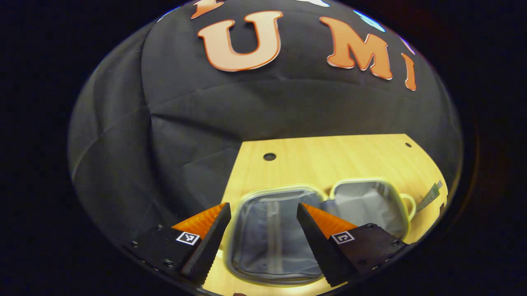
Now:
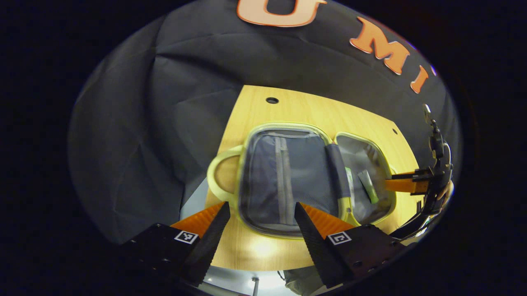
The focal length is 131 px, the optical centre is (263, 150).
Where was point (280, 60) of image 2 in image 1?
[270, 109]
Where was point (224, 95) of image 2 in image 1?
[226, 155]
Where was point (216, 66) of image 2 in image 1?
[210, 126]
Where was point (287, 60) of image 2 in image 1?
[277, 108]
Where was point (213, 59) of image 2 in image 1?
[205, 119]
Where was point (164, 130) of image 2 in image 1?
[174, 191]
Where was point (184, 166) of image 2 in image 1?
hidden
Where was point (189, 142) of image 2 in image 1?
[200, 201]
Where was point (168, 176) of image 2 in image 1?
hidden
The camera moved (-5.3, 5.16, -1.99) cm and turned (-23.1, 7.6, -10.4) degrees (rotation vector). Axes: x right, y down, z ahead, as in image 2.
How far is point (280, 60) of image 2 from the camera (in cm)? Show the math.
Match in image 1: (270, 109)
Lens distortion: too large to triangulate
Depth by eye: about 43.0 cm
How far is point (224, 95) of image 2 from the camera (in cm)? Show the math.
Match in image 1: (226, 155)
Lens distortion: too large to triangulate
Depth by eye: about 59.9 cm
